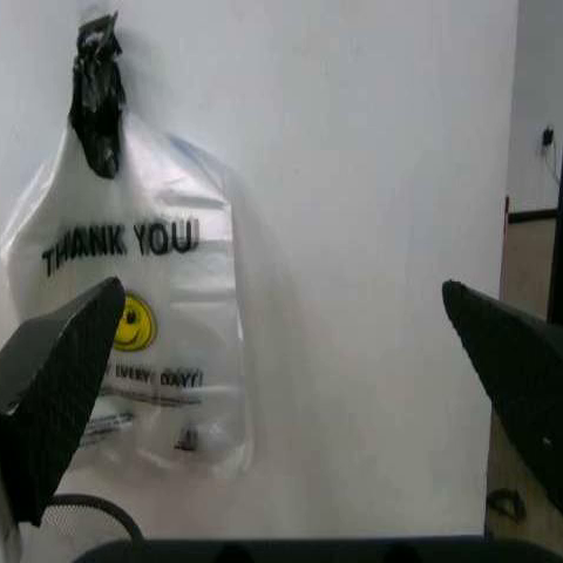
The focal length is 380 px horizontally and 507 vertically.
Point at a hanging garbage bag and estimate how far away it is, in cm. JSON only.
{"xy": [147, 318], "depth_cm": 49.6}
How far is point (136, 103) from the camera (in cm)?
48.7
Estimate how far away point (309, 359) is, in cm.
53.8
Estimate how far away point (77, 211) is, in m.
0.506
